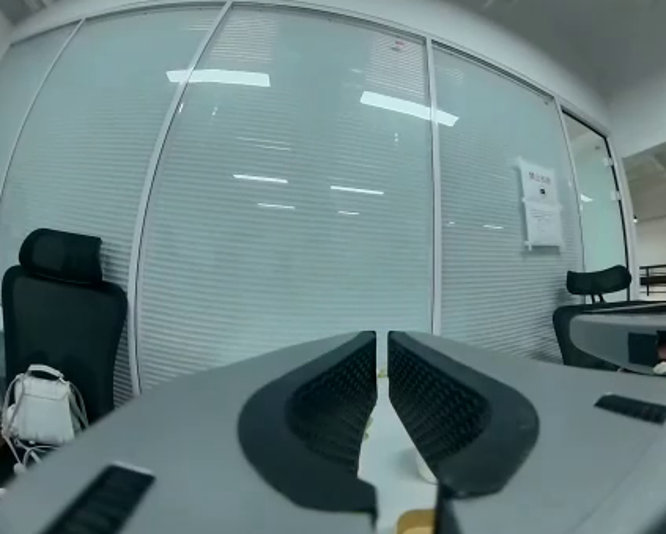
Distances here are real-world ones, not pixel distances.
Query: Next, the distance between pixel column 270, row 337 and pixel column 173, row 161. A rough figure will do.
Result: 709 millimetres
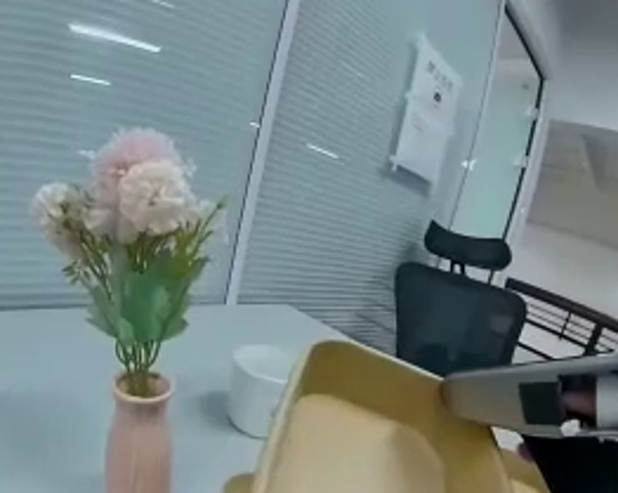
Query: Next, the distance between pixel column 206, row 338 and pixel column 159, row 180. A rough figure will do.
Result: 508 millimetres
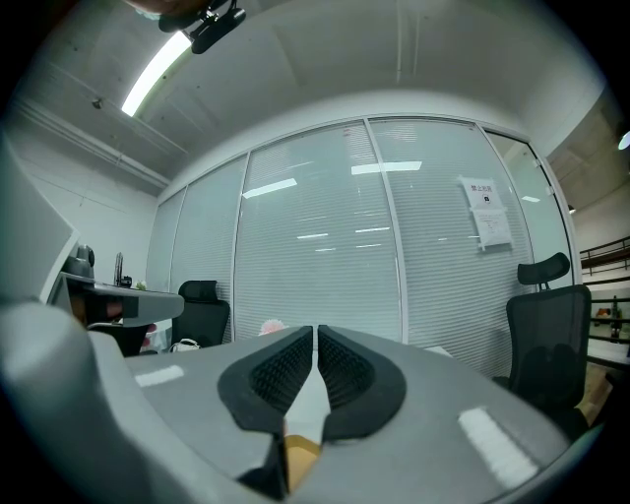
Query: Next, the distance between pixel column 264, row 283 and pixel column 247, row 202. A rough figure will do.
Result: 664 millimetres
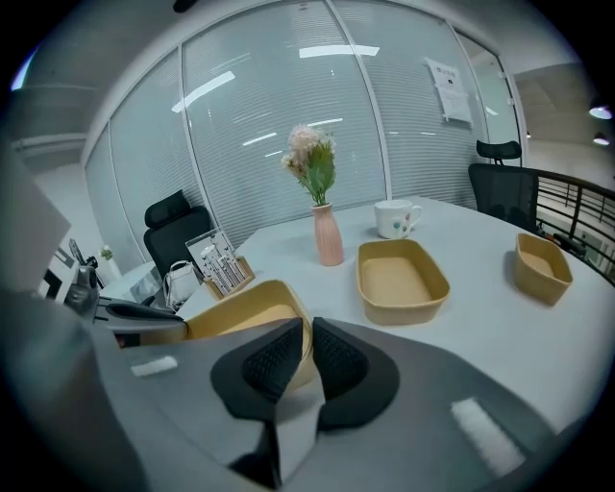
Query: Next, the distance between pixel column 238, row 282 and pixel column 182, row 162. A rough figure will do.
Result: 996 millimetres
